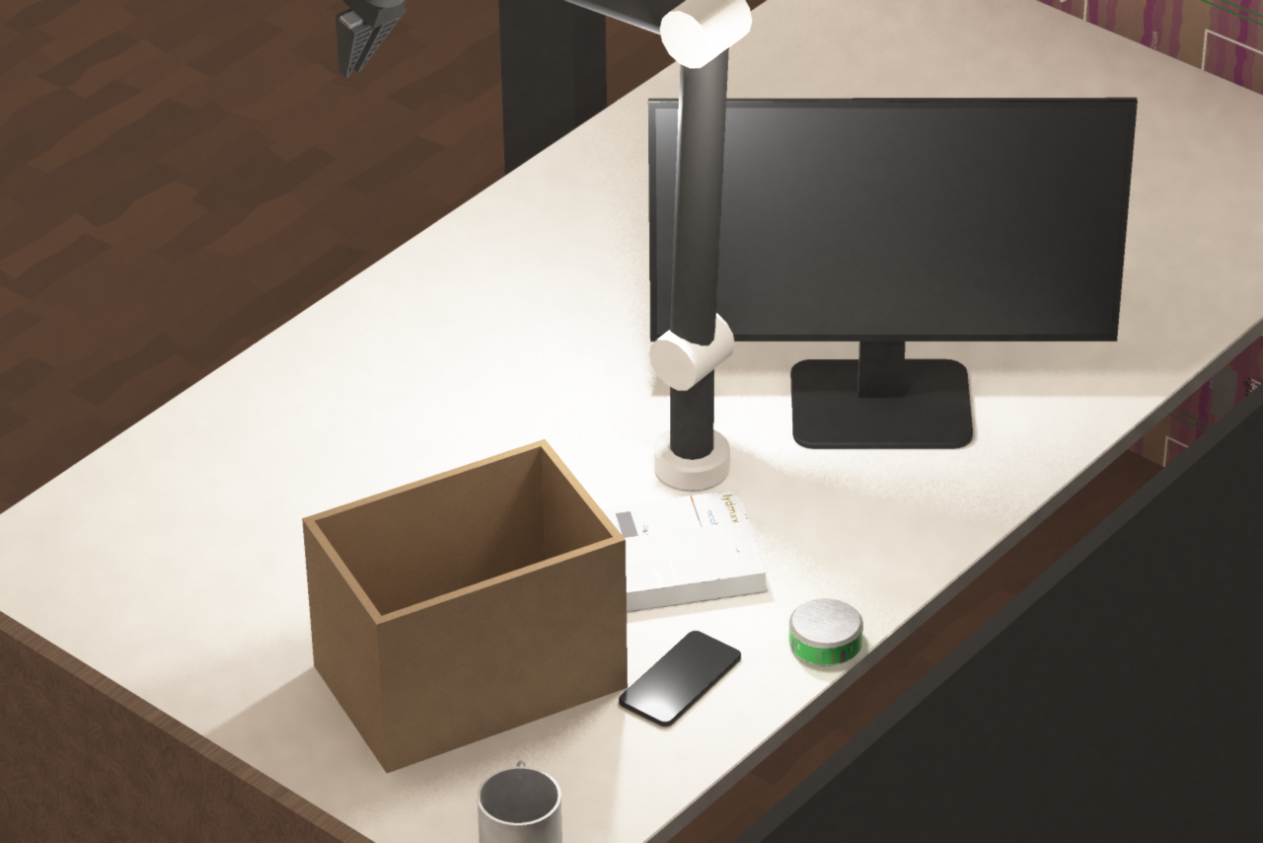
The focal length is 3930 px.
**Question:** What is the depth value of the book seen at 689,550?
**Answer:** 4.59 m

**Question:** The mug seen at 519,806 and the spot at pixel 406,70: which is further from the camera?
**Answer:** The spot at pixel 406,70

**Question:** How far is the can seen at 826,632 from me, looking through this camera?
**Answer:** 4.47 m

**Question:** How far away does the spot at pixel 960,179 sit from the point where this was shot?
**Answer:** 4.62 m

